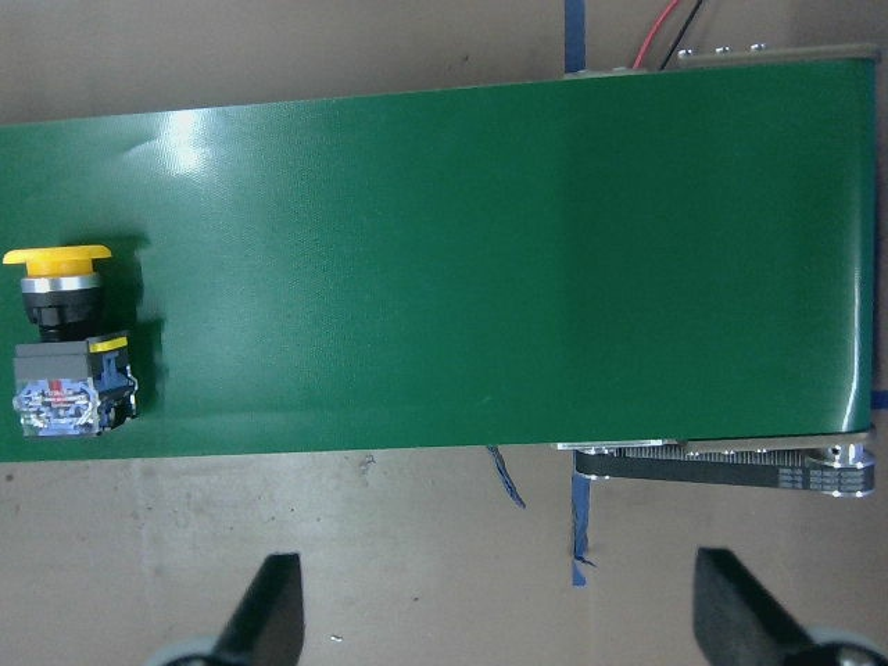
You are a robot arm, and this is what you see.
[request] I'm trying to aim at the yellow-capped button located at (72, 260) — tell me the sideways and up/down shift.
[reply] Left by 16.9 cm / up by 7.6 cm.
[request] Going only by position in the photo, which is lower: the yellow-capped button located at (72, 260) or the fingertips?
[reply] The fingertips.
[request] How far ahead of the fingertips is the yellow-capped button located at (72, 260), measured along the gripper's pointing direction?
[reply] Roughly 11.9 cm.
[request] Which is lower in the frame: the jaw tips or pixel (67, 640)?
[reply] Pixel (67, 640).
